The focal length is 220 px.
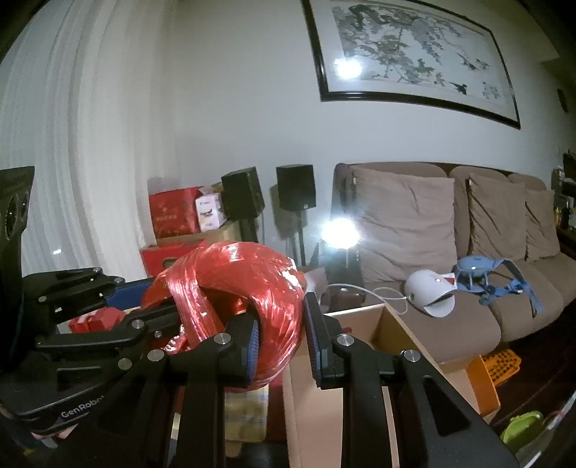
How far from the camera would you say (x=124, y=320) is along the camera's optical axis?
3.62 inches

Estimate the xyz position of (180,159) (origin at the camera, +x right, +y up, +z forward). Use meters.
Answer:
(-0.678, 0.513, 1.298)

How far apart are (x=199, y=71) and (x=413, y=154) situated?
146.6 centimetres

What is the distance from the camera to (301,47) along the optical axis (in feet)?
3.244

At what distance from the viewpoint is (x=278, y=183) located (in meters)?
1.156

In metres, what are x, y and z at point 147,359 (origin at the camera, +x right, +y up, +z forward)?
(-0.049, -0.045, 0.060)

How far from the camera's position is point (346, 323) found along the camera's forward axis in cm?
44.7

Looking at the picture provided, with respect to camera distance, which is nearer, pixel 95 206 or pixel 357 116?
pixel 95 206

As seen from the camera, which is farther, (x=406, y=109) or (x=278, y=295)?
(x=406, y=109)

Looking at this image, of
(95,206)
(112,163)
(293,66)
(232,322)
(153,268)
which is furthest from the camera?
(293,66)

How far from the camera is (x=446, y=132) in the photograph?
3.272 ft

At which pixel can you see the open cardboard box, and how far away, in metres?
(392, 324), 0.395 metres

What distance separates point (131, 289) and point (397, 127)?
140.5 centimetres

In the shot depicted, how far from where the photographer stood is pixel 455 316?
59.0cm

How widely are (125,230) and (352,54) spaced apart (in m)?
1.549

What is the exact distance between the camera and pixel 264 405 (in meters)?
0.272

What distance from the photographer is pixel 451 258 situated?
0.838 meters

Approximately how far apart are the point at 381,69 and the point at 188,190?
1313 mm
